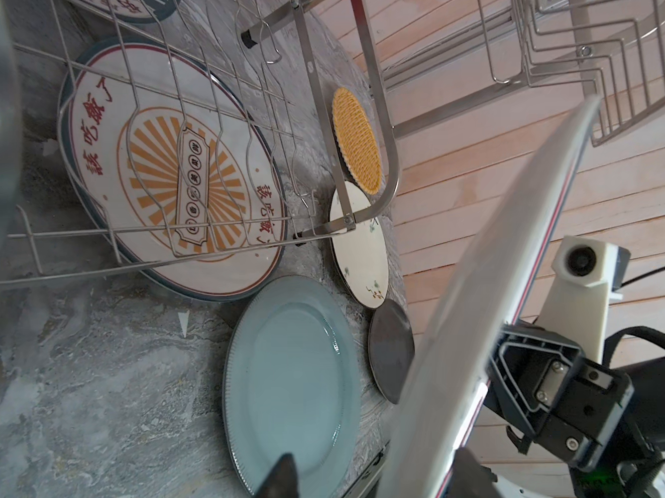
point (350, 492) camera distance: 16.2 in
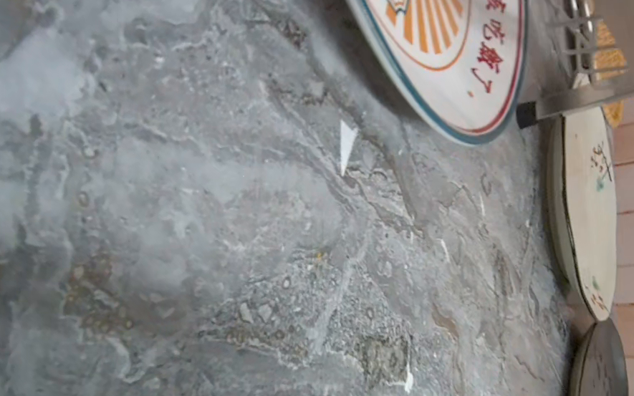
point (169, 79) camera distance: 5.0 in
